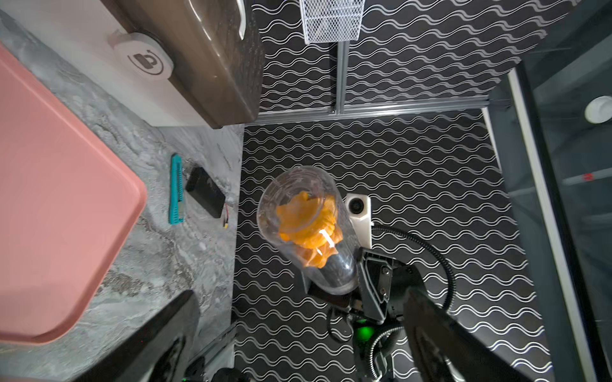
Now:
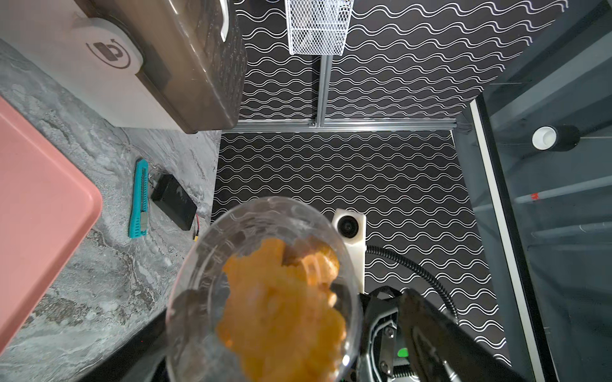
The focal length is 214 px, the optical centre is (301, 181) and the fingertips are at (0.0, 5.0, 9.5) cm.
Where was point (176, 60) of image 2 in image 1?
[200, 62]
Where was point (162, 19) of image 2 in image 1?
[187, 26]
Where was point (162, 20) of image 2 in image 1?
[188, 27]
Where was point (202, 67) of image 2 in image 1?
[224, 66]
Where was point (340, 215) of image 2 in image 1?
[351, 197]
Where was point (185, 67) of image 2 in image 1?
[208, 67]
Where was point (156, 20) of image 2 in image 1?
[182, 28]
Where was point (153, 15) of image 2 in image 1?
[179, 23]
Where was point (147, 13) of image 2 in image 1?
[175, 22]
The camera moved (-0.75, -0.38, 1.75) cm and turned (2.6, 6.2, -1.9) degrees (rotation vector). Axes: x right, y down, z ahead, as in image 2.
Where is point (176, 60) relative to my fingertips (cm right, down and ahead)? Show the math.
Match in image 1: (200, 62)
Lens distortion: small
Without the rotation = (200, 62) rotated by (-2.6, -6.2, 1.9) degrees = (177, 64)
Shift in y = 64 - 60 = 4 px, too small to triangulate
Depth by eye ≈ 24.0 cm
Right of the camera ≈ -14.0 cm
Down from the camera ≈ -12.6 cm
From the fingertips = (right, down, depth) - fingertips = (-14.0, -12.6, 24.0) - (0.0, 5.0, 9.5) = (-14.0, -17.6, 14.5) cm
Between the fingers? no
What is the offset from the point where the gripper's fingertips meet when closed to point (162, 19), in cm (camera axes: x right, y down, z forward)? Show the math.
Match in image 1: (187, 26)
Lens distortion: small
Without the rotation = (187, 26) rotated by (-2.6, -6.2, 1.9) degrees = (165, 27)
Shift in y = 27 - 19 = 8 px, too small to triangulate
Depth by eye ≈ 20.2 cm
Right of the camera ≈ -13.2 cm
Down from the camera ≈ -14.3 cm
From the fingertips = (right, down, depth) - fingertips = (-13.2, -14.3, 20.2) - (0.0, 5.0, 9.5) = (-13.2, -19.3, 10.7) cm
Between the fingers? no
